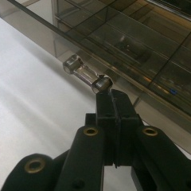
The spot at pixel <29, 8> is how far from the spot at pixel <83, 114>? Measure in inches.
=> 4.8
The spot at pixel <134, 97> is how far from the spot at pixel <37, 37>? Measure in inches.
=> 3.6
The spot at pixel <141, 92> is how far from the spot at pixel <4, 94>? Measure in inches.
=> 6.4
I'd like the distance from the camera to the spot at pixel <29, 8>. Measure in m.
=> 0.174
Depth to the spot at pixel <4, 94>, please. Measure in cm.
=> 19.0
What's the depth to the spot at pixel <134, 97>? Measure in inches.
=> 3.5
